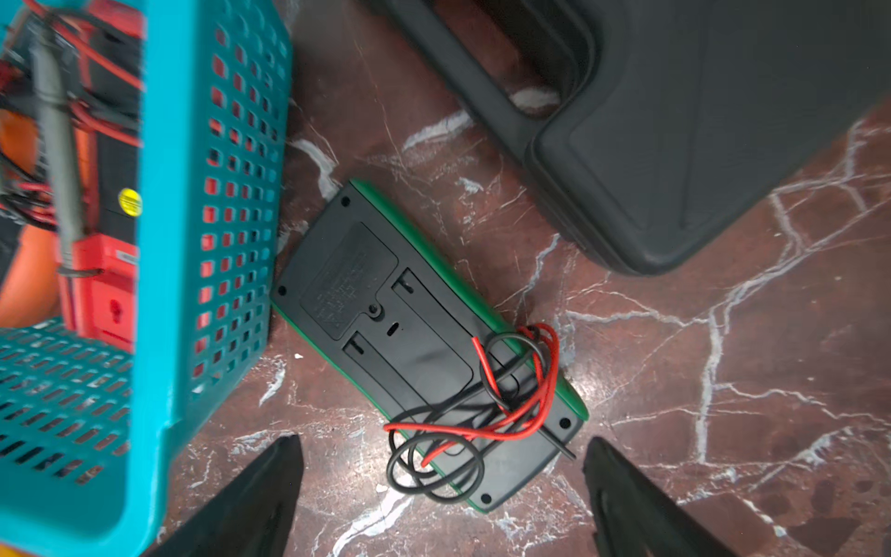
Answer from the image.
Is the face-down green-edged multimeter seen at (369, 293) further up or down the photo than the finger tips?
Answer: Up
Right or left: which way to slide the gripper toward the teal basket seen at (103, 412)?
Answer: Left
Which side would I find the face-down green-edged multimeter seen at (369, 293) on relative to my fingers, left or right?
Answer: Left
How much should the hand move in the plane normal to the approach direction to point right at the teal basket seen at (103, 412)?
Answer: Left: 17.3 cm; down: 4.4 cm
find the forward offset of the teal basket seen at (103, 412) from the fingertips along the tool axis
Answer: Around 5.0 cm
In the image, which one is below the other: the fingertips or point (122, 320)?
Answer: The fingertips
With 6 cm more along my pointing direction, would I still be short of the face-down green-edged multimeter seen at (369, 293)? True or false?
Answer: True
